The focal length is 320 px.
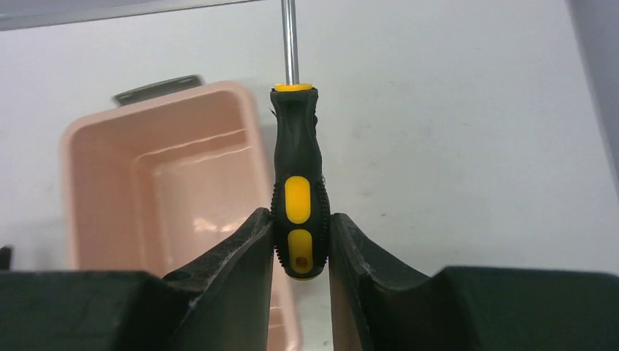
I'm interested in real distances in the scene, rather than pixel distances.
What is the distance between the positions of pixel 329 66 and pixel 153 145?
0.912 ft

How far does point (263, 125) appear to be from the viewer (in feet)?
1.57

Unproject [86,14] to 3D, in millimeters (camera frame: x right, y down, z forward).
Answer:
(-379, -276, 537)

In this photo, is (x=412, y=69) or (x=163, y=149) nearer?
(x=163, y=149)

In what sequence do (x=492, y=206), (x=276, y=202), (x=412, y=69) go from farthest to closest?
1. (x=412, y=69)
2. (x=492, y=206)
3. (x=276, y=202)

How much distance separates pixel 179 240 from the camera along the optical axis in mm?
450

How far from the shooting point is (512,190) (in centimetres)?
43.1

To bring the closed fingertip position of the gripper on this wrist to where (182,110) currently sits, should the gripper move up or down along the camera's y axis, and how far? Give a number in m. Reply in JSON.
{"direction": "up", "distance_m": 0.091}

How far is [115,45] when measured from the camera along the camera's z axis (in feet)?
1.72

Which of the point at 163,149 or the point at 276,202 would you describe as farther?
the point at 163,149

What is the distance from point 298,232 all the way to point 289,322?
0.655 feet

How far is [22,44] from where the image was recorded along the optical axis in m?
0.54

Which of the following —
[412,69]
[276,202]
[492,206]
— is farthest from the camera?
[412,69]

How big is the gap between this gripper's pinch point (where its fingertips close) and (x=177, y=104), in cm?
25.8

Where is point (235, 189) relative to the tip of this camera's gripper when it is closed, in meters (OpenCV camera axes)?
(-0.100, 0.002, 0.306)

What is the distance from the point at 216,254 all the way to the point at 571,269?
0.50 m

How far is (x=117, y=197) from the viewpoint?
1.282ft

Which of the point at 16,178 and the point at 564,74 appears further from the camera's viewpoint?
the point at 16,178

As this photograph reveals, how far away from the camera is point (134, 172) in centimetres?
43.1

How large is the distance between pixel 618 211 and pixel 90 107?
2.572 feet

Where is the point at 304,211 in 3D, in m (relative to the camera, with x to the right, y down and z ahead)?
(-0.001, 0.014, 0.123)

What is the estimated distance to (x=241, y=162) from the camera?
1.510 ft

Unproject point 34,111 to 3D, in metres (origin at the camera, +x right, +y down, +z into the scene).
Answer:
(-0.448, -0.104, 0.514)

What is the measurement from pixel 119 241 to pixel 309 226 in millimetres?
344

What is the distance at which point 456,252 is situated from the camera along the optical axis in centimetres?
42.2

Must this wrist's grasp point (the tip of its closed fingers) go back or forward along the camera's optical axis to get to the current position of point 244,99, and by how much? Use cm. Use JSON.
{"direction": "forward", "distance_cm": 18.3}

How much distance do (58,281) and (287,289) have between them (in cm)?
27.8
